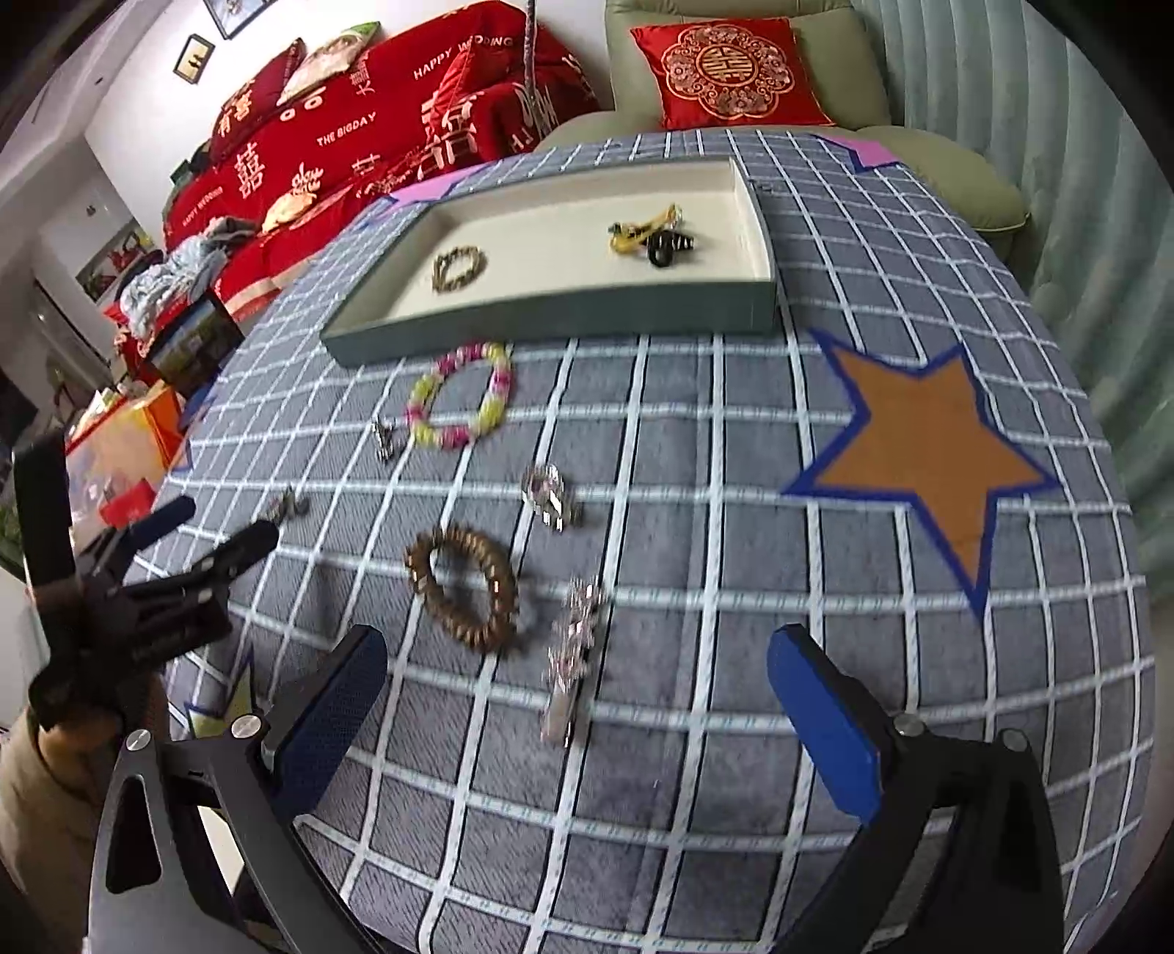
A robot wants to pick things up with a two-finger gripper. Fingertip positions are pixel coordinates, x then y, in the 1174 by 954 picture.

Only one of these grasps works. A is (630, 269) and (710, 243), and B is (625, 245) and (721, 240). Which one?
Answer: A

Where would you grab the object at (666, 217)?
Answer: [[597, 256], [707, 244]]

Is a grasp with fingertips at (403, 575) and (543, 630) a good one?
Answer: Yes

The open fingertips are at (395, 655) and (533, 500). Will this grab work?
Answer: Yes

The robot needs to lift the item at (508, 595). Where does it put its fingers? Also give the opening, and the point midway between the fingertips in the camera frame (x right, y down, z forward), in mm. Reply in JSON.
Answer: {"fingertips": [[421, 640], [523, 534]], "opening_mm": 61, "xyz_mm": [-41, 34, 175]}

